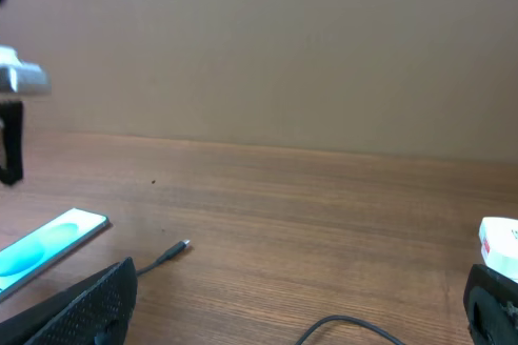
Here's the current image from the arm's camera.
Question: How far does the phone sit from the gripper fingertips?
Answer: 409 mm.

